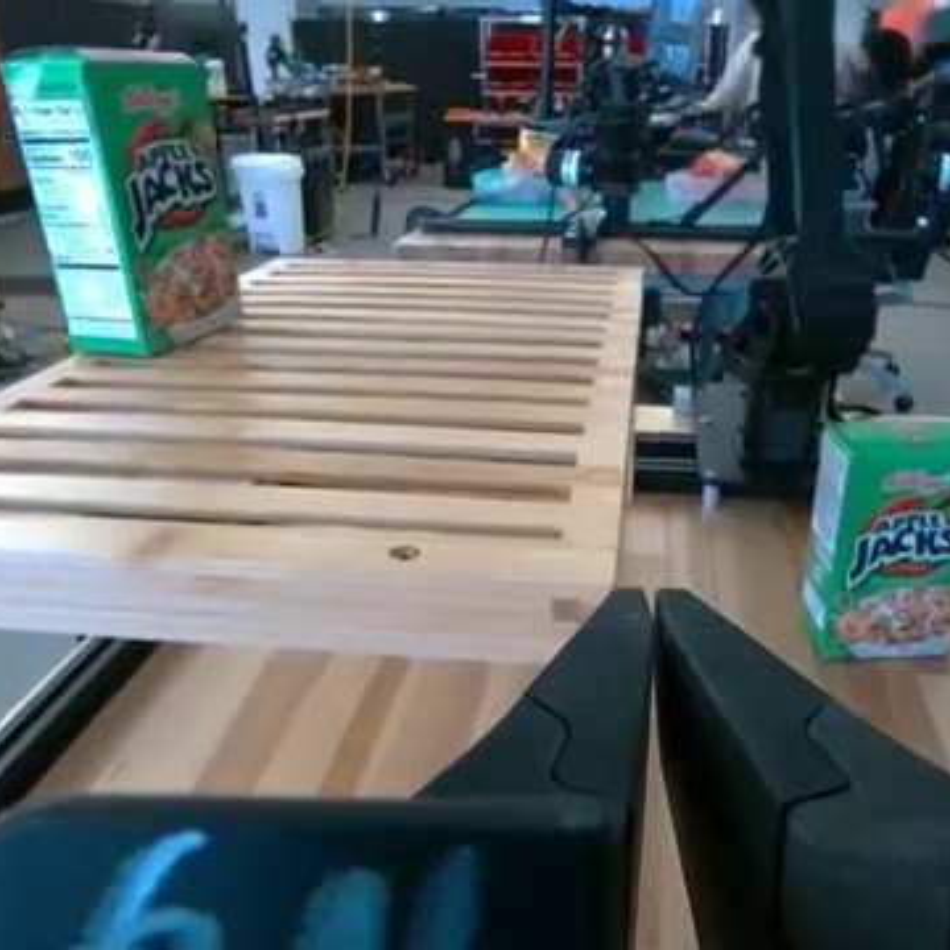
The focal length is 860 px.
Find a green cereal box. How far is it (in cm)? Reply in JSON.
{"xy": [109, 104], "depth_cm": 33.8}
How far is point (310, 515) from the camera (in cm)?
24.8
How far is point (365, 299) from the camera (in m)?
0.48
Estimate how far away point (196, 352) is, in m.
0.39
